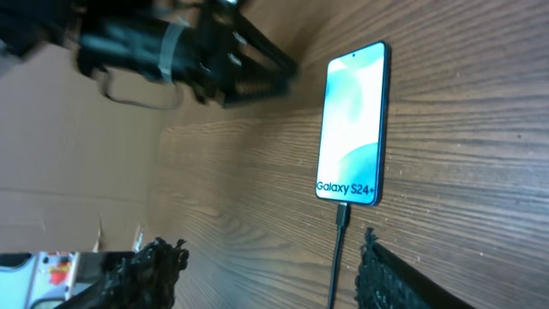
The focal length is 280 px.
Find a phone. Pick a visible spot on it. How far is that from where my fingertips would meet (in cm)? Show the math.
Where the fingertips would meet: pixel (271, 255), depth ≈ 9.5 cm
Phone: pixel (349, 172), depth ≈ 27.2 cm
Forward = object depth − fingertip depth = 27.2 − 9.5 = 17.7 cm
Right of the fingertips ≈ 7.6 cm
Down from the fingertips ≈ -1.6 cm
Straight-line distance = √(forward² + right² + down²) = √(17.7² + 7.6² + (-1.6)²) = 19.3 cm
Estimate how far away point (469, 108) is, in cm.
20.7
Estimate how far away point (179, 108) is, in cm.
75.4
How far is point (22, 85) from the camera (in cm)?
66.7
